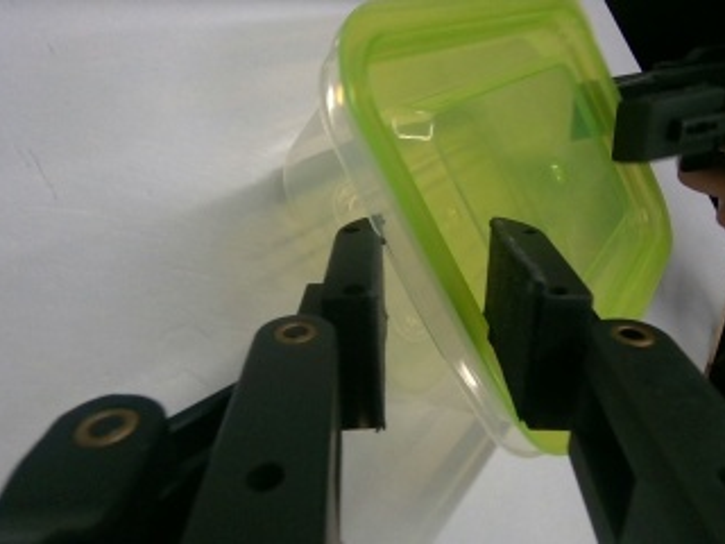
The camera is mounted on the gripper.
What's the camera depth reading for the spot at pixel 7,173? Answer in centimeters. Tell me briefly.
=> The depth is 10.7 cm.
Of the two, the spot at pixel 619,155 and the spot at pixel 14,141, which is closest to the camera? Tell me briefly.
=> The spot at pixel 14,141, by the look of it.
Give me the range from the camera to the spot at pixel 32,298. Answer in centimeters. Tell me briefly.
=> Maybe 10.3 cm.
